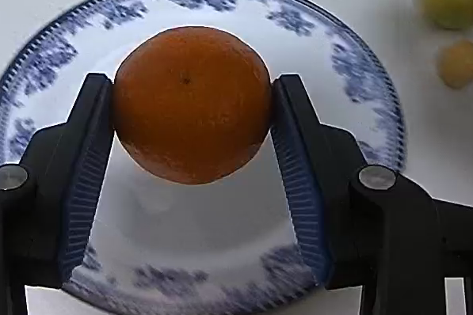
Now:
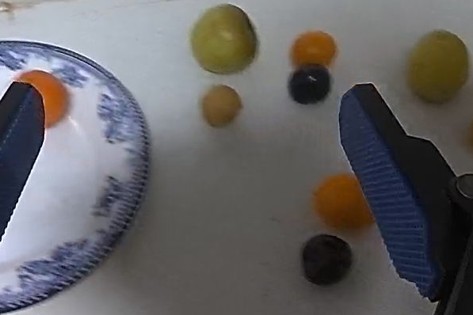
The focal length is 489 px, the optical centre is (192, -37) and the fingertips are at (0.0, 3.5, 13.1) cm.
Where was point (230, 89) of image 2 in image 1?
out of view
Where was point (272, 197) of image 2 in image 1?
out of view
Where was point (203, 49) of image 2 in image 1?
[438, 0]
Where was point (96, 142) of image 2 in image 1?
[336, 101]
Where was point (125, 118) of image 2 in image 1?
[367, 73]
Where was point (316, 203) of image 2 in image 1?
out of view
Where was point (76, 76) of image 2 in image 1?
[300, 22]
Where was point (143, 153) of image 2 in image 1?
[394, 115]
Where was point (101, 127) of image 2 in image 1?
[339, 82]
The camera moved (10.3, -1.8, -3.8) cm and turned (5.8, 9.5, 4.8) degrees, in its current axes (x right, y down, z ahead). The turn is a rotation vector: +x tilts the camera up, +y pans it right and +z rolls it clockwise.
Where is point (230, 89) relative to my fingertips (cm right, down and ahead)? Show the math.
In image 1: out of view, so can't triangulate
Depth ≈ 30.5 cm
Right of the camera ≈ 2.5 cm
Down from the camera ≈ 8.1 cm
From the fingertips = (right, down, depth) − fingertips = (2.5, 8.1, 30.5) − (0.0, 3.5, 13.1) = (2.5, 4.6, 17.4) cm
Would closing now pinch that exact spot? no
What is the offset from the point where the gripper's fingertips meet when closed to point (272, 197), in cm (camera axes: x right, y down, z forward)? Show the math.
In image 1: out of view, so can't triangulate
Depth ≈ 25.8 cm
Right of the camera ≈ 4.6 cm
Down from the camera ≈ 13.6 cm
From the fingertips = (right, down, depth) − fingertips = (4.6, 13.6, 25.8) − (0.0, 3.5, 13.1) = (4.6, 10.1, 12.7) cm
Would closing now pinch that exact spot? no
